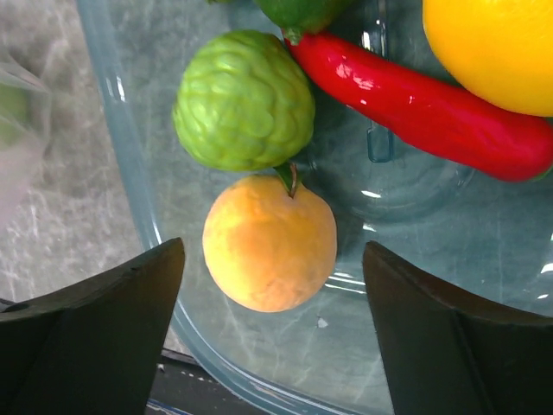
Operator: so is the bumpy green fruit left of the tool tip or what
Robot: Yep.
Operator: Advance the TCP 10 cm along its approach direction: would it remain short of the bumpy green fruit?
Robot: Nope.
